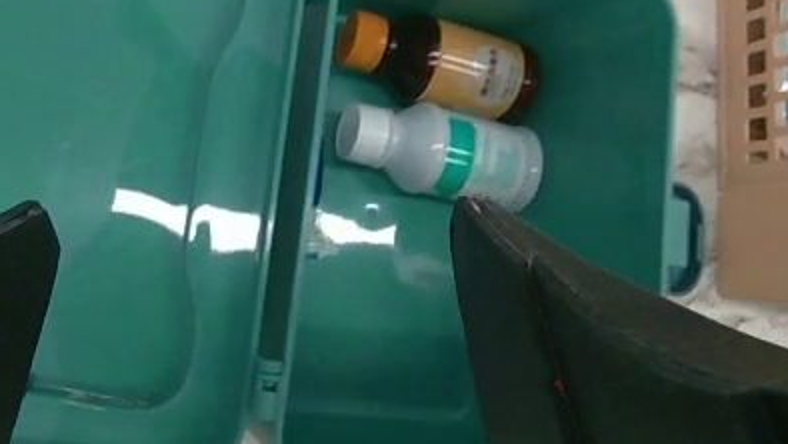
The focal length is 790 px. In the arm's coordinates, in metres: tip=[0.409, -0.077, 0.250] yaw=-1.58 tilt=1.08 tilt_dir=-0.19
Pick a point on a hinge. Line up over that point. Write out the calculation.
Hinge: at (271, 369)
Spot straight below the gripper: (144, 237)
Gap right in the picture ≈ 0.036 m
Gap up in the picture ≈ -0.043 m
Picture right, in the arm's axes = (cos(yaw), sin(yaw)) = (cos(-1.58), sin(-1.58)) = (-0.009, -1.000)
Picture up, in the arm's axes = (-sin(yaw), cos(yaw)) = (1.000, -0.009)
Move = gap right · picture right + gap up · picture up = 0.036 · (-0.009, -1.000) + (-0.043) · (1.000, -0.009) = (-0.043, -0.036) m
New position = tip + move = (0.409, -0.077) + (-0.043, -0.036) = (0.366, -0.113) m
Length of the move = √((-0.043)² + (-0.036)²) = 0.056 m
Lined up to begin with (within 0.02 m)? 0.056 ≥ 0.02, so no
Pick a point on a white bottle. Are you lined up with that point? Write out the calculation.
White bottle: at (439, 153)
Spot straight below the gripper: (144, 237)
Gap right in the picture ≈ 0.145 m
Gap up in the picture ≈ 0.040 m
Picture right, in the arm's axes = (cos(yaw), sin(yaw)) = (cos(-1.58), sin(-1.58)) = (-0.009, -1.000)
Picture up, in the arm's axes = (-sin(yaw), cos(yaw)) = (1.000, -0.009)
Move = gap right · picture right + gap up · picture up = 0.145 · (-0.009, -1.000) + 0.040 · (1.000, -0.009) = (0.039, -0.145) m
New position = tip + move = (0.409, -0.077) + (0.039, -0.145) = (0.448, -0.222) m
Length of the move = √(0.039² + (-0.145)²) = 0.150 m
Lined up (within 0.02 m)? 0.150 ≥ 0.02, so no
